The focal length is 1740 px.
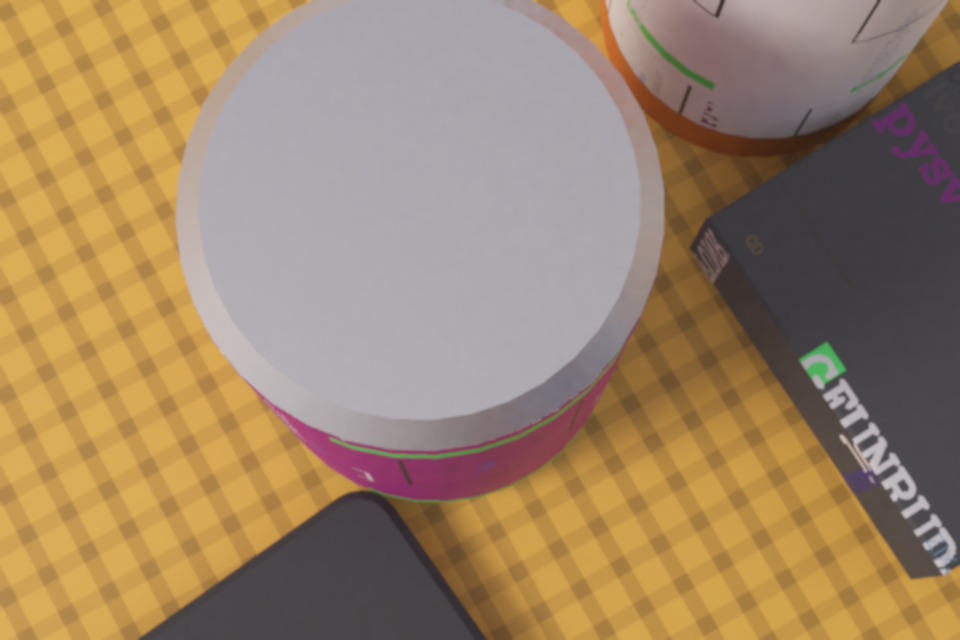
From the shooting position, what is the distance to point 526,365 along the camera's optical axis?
0.26 metres

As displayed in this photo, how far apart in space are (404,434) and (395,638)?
3.96 inches

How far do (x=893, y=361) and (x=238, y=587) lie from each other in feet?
0.45

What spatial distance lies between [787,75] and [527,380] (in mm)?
98

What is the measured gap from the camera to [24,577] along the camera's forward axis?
35.9 cm

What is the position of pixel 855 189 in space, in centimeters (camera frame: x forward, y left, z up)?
(34.5, -7.4, 2.6)

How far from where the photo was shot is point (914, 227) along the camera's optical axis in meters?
0.34

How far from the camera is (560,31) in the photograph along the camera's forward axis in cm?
26.6

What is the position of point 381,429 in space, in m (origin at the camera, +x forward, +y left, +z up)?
(0.255, 0.014, -0.016)

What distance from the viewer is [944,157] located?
346mm

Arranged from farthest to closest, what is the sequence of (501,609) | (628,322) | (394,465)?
(501,609) → (394,465) → (628,322)

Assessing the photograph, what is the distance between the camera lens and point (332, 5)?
0.872 feet

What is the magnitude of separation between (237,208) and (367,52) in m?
0.03

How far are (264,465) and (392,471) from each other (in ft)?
0.24

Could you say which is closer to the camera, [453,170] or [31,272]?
[453,170]

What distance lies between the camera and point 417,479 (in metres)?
0.30

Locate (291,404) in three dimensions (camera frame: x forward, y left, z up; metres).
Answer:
(0.257, 0.028, -0.012)

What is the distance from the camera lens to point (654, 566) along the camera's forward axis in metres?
0.36

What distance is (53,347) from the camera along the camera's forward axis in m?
0.37

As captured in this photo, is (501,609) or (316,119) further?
(501,609)

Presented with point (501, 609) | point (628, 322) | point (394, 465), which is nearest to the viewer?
point (628, 322)

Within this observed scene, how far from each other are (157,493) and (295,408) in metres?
0.11
